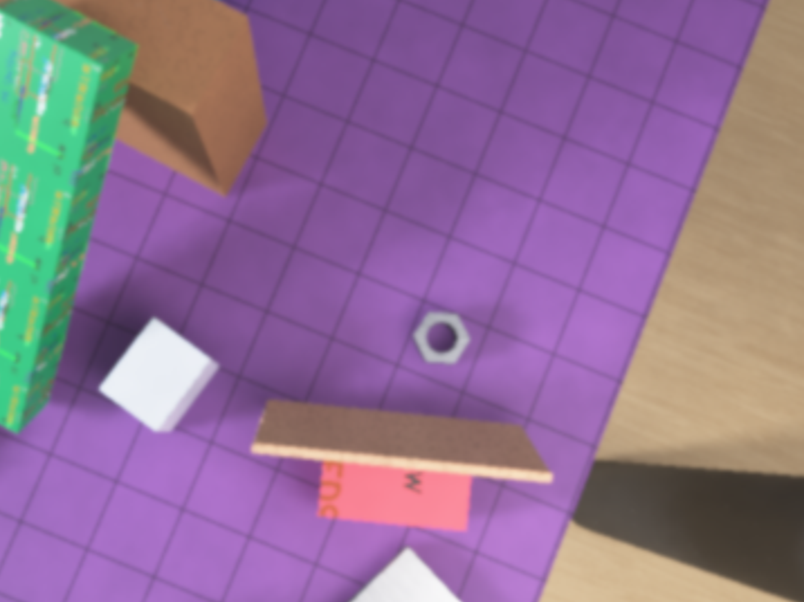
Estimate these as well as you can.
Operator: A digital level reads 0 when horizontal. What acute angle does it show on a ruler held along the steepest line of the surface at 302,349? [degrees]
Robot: 0 degrees
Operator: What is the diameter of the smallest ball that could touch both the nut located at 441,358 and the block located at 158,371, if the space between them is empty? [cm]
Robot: 10 cm
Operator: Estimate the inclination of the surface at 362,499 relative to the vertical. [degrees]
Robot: 90 degrees
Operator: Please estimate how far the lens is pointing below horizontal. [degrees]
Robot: 81 degrees
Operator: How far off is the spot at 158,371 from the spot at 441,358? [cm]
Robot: 15 cm
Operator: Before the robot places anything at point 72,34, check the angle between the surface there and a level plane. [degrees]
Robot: 46 degrees
